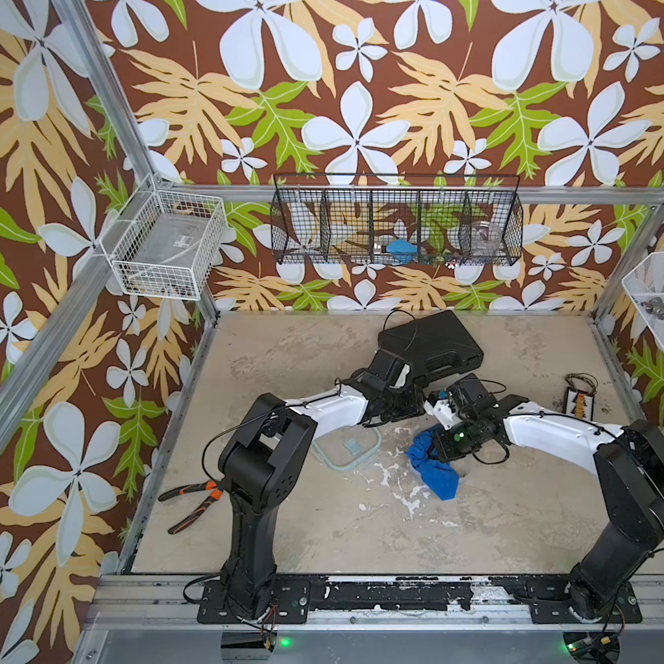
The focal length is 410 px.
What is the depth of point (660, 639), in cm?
72.5
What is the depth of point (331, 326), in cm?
120.6
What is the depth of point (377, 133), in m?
0.855
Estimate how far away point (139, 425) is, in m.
0.911
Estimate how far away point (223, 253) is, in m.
1.102
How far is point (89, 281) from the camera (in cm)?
71.0
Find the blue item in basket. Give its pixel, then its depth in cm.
(402, 250), 95.6 cm
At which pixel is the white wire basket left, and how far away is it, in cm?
(170, 243), 87.0 cm
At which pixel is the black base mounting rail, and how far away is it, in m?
(545, 602), 0.754 m
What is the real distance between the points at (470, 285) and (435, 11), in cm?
64.7
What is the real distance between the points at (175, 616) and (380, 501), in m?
0.432
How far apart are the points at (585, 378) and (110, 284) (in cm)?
111.9
